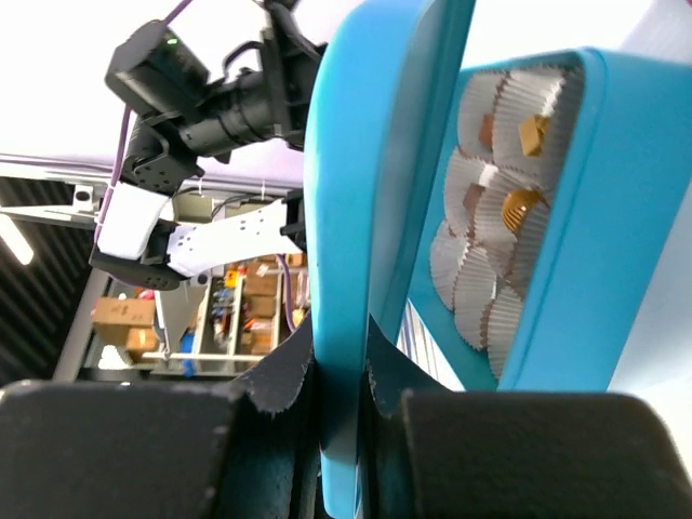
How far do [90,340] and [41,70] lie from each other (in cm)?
410.9

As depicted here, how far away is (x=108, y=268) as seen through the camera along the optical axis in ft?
1.715

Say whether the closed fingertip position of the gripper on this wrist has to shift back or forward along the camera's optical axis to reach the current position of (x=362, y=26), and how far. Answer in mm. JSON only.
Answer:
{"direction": "back", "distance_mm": 81}

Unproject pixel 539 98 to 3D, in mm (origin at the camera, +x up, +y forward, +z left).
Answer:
(104, 274, -125)

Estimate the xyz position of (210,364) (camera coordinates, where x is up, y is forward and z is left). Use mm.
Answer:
(-1000, 3988, 1297)

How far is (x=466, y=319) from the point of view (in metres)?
0.320

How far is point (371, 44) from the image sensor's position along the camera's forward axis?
6.6 cm

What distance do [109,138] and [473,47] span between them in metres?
0.741

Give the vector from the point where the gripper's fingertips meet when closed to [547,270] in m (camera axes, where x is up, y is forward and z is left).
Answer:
(0.013, 0.037, -0.091)

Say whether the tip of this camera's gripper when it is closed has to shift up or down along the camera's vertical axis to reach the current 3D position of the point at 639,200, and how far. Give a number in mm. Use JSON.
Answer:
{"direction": "up", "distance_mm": 43}

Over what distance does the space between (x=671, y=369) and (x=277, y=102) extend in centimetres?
29.6

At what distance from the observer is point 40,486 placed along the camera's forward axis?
0.098 ft

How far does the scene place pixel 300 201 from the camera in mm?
539

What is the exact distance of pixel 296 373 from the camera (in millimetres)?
84

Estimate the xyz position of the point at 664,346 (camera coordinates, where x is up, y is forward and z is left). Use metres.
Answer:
(-0.039, 0.186, -0.140)

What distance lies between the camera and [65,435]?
32mm

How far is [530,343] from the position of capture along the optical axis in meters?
0.197

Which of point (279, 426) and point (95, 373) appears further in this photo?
point (95, 373)

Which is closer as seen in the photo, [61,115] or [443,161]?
[443,161]

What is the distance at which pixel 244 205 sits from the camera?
0.929 m

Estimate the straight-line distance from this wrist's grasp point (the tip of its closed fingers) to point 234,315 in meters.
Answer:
4.011

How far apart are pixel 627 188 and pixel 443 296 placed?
20.1 cm

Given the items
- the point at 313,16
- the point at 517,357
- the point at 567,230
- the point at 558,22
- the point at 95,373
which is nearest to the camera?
the point at 567,230

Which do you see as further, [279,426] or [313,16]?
[313,16]

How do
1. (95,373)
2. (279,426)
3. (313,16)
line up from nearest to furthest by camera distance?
1. (279,426)
2. (313,16)
3. (95,373)

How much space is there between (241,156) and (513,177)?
0.679m

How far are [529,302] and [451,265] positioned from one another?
18.1 centimetres
